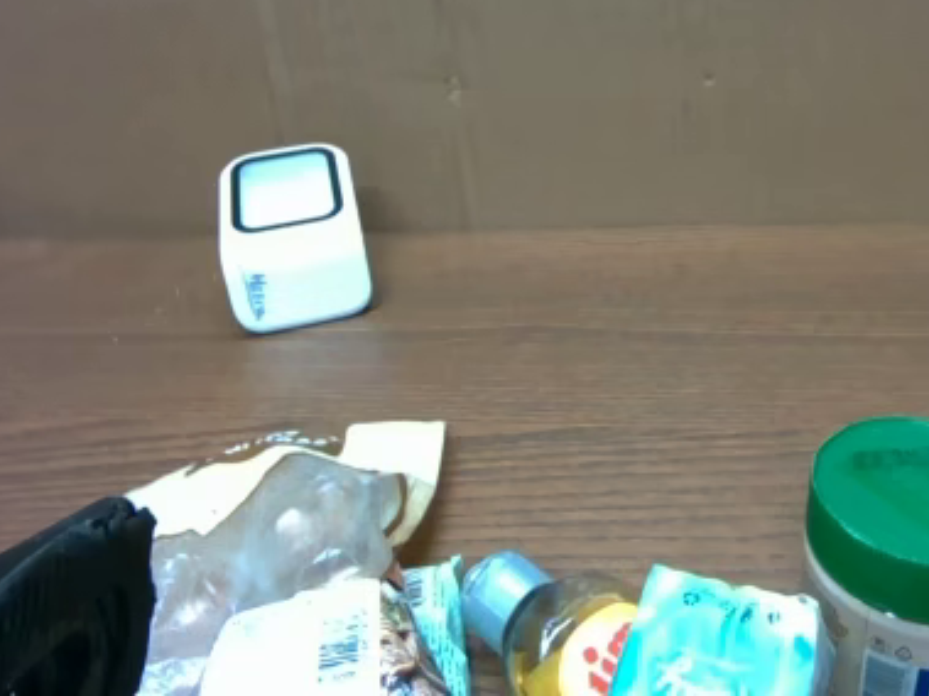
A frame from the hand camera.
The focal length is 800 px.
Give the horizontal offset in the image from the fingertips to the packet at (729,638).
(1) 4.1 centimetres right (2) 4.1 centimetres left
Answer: (1)
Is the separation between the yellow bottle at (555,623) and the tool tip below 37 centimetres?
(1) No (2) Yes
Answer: (2)
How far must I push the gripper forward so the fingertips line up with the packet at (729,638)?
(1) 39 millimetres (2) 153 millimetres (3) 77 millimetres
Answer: (3)
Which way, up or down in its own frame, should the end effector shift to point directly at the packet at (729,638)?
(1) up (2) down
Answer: (2)
